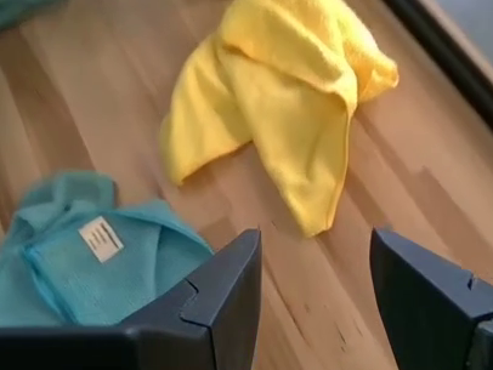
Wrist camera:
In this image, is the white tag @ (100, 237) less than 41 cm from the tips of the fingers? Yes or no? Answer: yes
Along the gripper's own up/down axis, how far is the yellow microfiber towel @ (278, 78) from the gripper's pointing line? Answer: up 1.6 cm
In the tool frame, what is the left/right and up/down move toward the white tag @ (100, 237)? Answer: left 15.3 cm / down 9.2 cm
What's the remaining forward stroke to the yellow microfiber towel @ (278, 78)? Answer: approx. 25.9 cm
